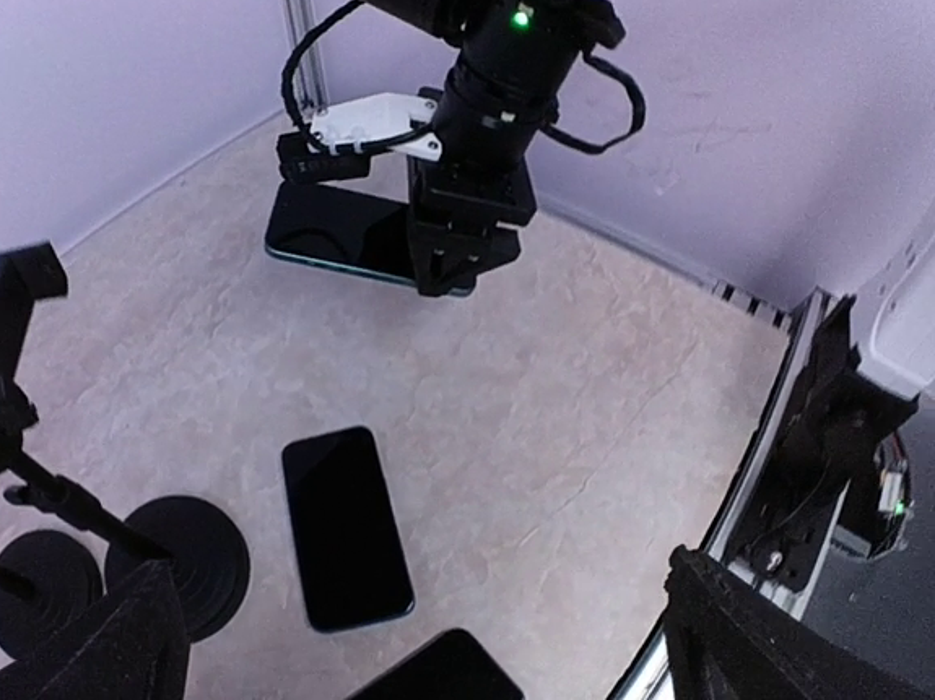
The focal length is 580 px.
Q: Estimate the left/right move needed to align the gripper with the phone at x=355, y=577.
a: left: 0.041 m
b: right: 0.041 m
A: a
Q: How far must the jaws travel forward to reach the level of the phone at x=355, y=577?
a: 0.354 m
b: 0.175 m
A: b
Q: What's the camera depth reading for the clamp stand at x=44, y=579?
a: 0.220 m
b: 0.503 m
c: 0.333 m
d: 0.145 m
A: c
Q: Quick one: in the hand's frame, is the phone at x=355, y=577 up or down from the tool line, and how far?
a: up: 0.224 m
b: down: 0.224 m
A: b
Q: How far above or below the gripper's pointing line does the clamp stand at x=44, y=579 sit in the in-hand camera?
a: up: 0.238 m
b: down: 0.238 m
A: b
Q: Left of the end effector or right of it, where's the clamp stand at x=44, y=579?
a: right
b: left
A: b
